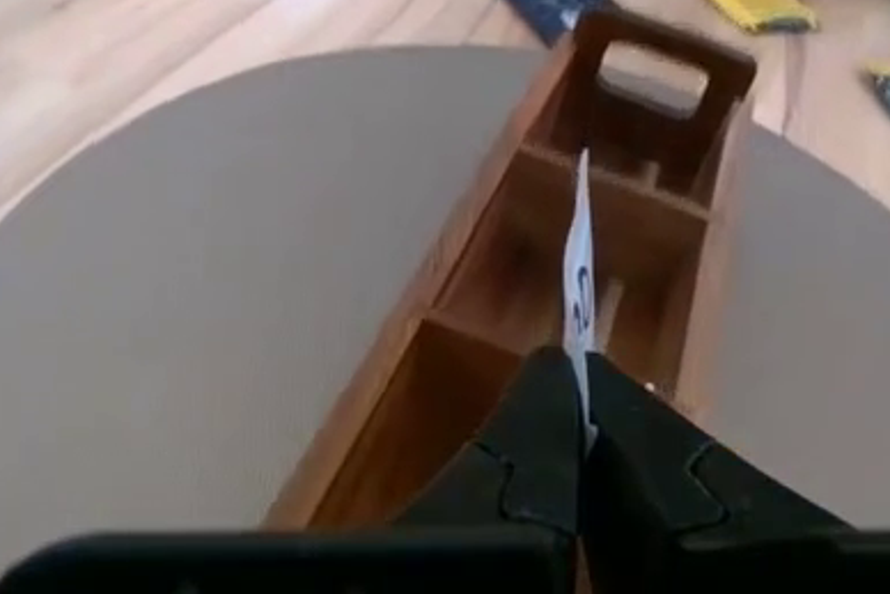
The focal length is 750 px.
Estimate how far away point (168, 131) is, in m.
0.280
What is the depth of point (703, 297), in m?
0.204
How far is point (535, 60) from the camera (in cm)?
36.5
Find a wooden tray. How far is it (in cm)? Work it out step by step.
Position in the image: (397, 439)
Opposite edges: (434, 246), (697, 408)
Size in pixels = √((697 − 434)² + (408 − 246)²) = 309 px
Actual size ≈ 7.8 cm
Depth = focal length × actual size / size in pixels = 750 × 7.8 / 309 = 18.9 cm
